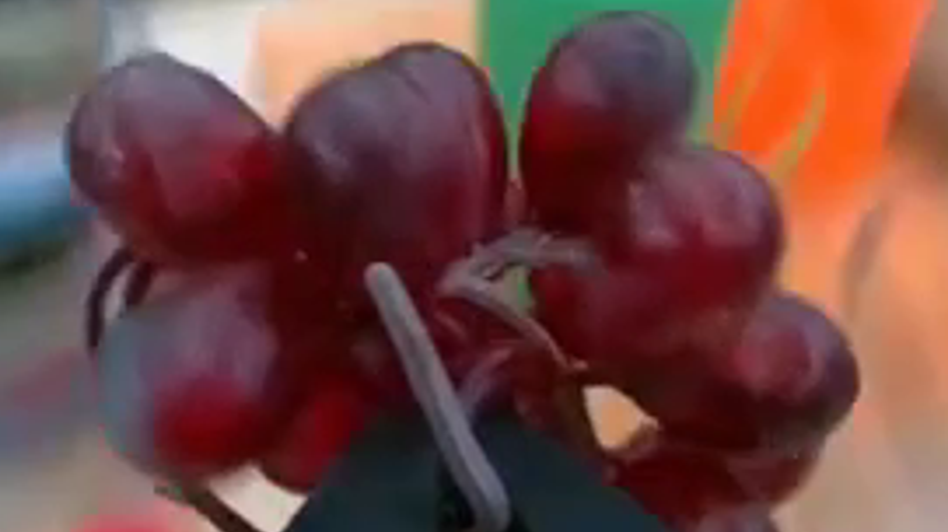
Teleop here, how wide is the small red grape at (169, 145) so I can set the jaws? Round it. 3cm.
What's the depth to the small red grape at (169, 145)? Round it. 12cm.
